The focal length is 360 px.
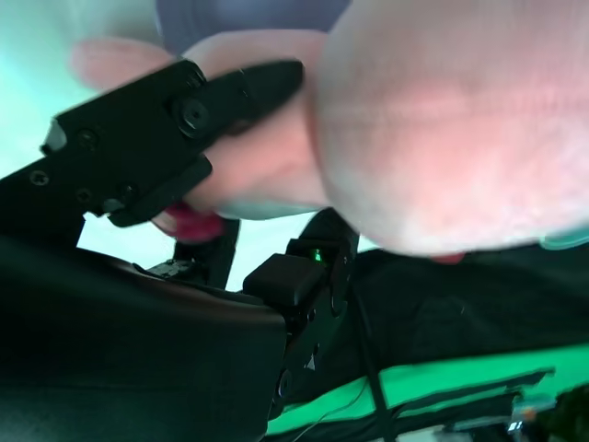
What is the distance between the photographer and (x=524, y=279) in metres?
0.717

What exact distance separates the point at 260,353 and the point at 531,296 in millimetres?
787

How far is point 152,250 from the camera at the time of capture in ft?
1.197

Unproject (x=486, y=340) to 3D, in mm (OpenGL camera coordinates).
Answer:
(351, -216, -667)

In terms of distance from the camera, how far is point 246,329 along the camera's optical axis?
0.073m

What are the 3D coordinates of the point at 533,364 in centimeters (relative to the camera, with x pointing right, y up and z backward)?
(45.8, -27.2, -69.5)

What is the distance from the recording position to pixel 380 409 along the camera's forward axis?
639 millimetres

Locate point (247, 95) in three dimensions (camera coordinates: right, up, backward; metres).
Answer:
(-0.011, 0.030, -0.084)

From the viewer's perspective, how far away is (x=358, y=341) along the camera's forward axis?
26.07 inches

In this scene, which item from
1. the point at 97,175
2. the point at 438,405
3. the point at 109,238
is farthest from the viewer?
the point at 438,405

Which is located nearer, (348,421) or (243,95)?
(243,95)

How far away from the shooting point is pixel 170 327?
0.204ft

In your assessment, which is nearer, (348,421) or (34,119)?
(34,119)

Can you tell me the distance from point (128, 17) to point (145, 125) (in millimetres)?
167

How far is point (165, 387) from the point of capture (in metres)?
0.062

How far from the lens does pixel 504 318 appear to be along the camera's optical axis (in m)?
0.686

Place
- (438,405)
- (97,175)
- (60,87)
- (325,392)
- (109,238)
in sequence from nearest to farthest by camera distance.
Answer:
(97,175)
(60,87)
(109,238)
(325,392)
(438,405)

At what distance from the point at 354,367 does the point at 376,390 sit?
55mm

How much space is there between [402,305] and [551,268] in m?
0.314

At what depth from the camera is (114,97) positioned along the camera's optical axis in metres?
0.067

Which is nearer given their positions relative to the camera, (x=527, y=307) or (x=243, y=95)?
(x=243, y=95)

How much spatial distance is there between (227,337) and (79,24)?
0.207 meters
